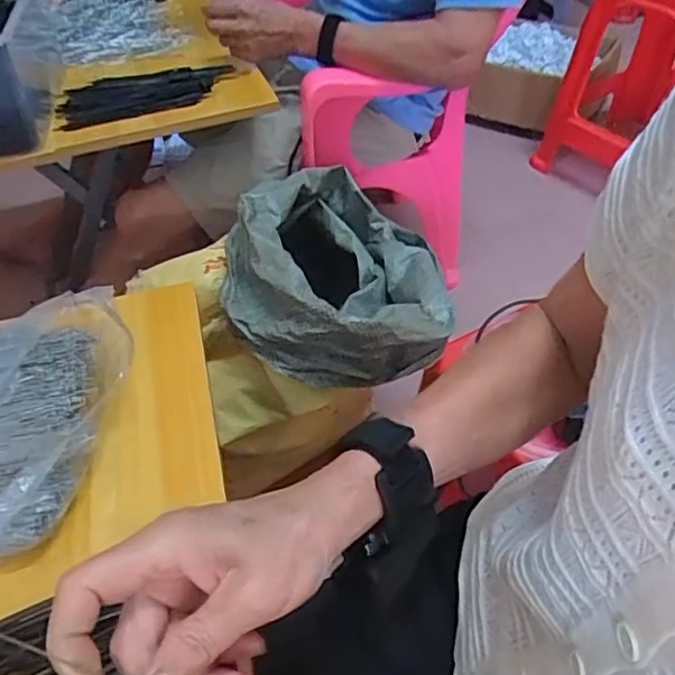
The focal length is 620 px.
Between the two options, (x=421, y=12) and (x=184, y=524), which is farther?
(x=421, y=12)

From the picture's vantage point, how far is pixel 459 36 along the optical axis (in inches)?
33.64

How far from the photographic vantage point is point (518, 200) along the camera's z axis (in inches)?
65.05

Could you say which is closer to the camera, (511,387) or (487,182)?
(511,387)

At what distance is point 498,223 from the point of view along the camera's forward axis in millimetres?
1661

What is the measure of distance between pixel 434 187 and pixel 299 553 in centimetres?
102.5

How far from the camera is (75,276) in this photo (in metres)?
1.419

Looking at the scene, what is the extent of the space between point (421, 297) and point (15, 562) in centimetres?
50.8

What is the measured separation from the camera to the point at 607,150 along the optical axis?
5.279ft

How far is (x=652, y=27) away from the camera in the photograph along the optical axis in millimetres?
1600

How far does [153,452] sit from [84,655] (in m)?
0.504

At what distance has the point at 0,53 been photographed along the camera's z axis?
2.127ft

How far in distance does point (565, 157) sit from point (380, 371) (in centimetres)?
118.0

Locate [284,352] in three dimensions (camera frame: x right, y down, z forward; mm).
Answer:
(-54, 16, 634)

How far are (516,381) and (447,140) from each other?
0.907m

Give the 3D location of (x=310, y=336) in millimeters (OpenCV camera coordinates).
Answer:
(-27, 0, 610)

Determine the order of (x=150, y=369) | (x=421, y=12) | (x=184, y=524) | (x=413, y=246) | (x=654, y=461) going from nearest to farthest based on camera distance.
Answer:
(x=654, y=461) → (x=184, y=524) → (x=150, y=369) → (x=413, y=246) → (x=421, y=12)

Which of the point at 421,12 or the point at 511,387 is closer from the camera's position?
the point at 511,387

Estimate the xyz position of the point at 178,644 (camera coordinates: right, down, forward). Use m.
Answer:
(-0.063, 0.122, 0.244)

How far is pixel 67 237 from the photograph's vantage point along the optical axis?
137.5cm

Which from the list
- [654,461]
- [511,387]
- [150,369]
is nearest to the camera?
[654,461]

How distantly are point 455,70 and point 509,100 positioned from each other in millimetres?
688

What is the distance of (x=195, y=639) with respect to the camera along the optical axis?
245mm
